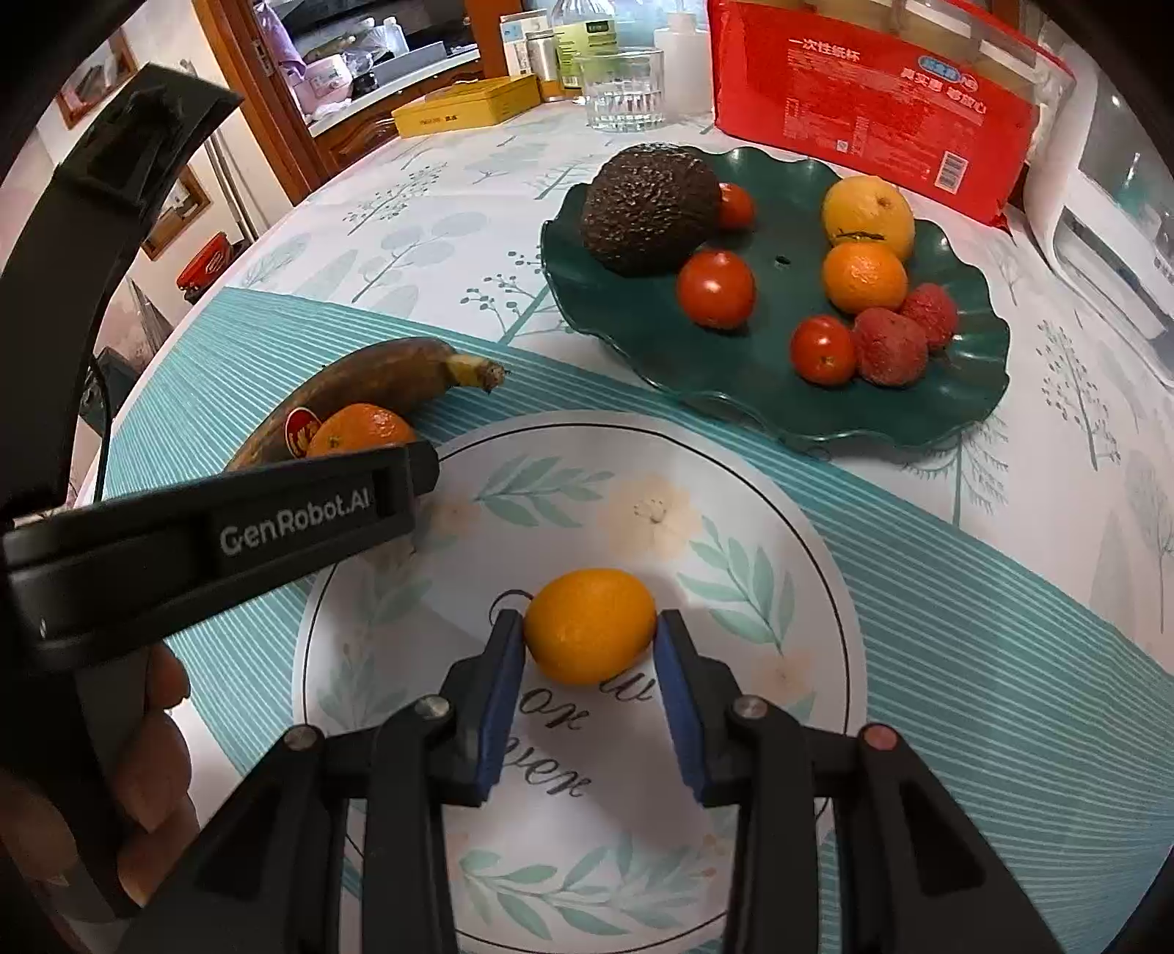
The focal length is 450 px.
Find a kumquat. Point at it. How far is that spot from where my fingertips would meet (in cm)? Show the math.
Where the fingertips would meet: at (592, 628), depth ~ 12.9 cm
Kumquat: at (591, 626), depth ~ 11.2 cm
Forward = object depth - fingertip depth = 11.2 - 12.9 = -1.7 cm
Right of the fingertips ~ 0.0 cm
Down from the fingertips ~ -0.5 cm
Distance = sqrt(forward**2 + right**2 + down**2) = sqrt((-1.7)**2 + 0.0**2 + (-0.5)**2) = 1.8 cm
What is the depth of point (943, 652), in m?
0.114
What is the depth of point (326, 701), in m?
0.135
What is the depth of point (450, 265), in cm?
23.3
